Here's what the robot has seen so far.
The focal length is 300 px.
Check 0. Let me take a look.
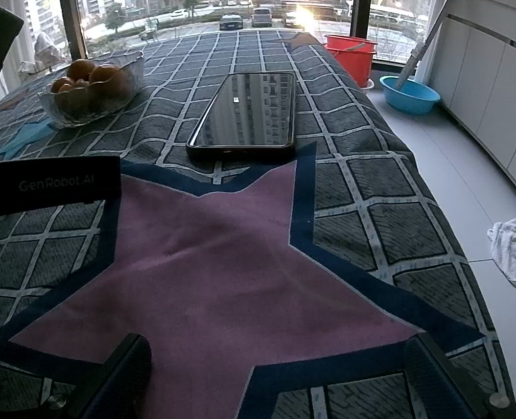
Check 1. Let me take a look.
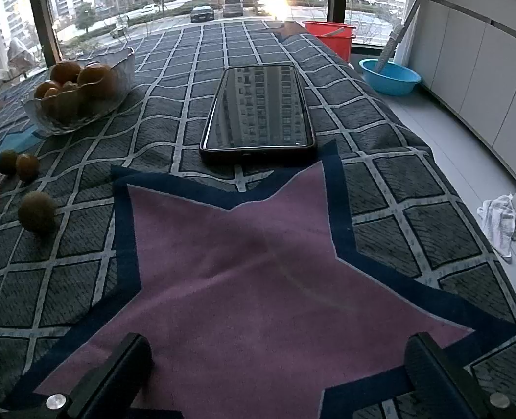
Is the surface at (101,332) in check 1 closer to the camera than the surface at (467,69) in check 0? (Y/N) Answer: Y
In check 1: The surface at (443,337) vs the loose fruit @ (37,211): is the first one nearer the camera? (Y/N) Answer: Y
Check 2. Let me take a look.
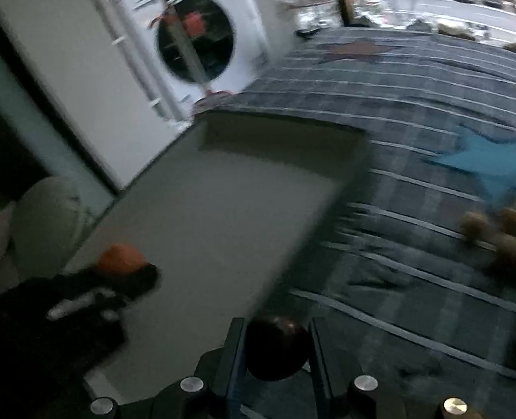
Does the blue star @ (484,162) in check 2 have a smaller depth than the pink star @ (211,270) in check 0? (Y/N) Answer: N
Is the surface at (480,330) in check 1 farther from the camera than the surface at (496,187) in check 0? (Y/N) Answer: N
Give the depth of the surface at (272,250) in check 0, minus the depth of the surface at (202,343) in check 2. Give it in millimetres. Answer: -51 mm
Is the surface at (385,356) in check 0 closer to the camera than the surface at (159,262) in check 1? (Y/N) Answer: Y
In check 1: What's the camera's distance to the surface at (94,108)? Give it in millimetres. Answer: 241 mm
